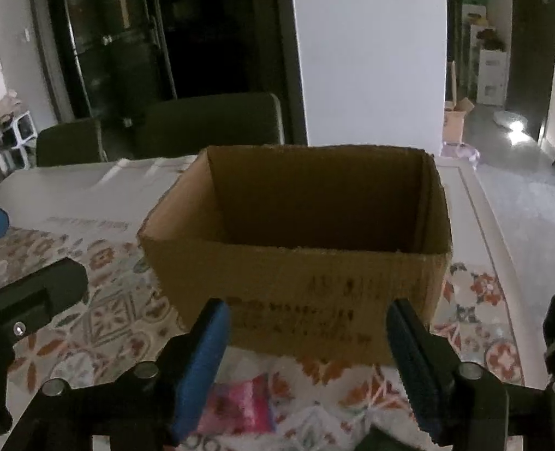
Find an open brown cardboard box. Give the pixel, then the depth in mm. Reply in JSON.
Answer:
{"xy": [303, 275], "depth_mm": 218}

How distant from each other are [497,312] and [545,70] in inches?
104.86

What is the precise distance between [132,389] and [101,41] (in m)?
1.99

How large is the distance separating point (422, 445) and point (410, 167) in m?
0.25

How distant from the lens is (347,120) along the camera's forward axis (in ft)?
4.41

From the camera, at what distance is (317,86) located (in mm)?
1282

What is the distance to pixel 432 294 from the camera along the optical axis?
201mm

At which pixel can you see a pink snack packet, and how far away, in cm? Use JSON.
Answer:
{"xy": [238, 409], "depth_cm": 25.1}

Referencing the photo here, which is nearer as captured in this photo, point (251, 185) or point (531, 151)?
point (251, 185)

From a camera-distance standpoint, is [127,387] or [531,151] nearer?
[127,387]

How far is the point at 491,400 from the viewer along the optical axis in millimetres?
59

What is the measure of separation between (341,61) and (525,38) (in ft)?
7.49

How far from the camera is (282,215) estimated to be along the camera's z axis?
0.38m

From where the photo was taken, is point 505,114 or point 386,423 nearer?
point 386,423

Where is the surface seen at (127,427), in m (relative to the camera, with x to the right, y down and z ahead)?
(-0.035, 0.046, 0.062)

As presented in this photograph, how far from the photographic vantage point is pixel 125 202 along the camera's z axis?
613 millimetres

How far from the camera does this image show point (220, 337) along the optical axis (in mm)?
110

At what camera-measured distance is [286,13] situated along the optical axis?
1.12 metres

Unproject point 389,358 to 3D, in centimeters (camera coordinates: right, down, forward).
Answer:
(9.7, 11.8, 26.9)
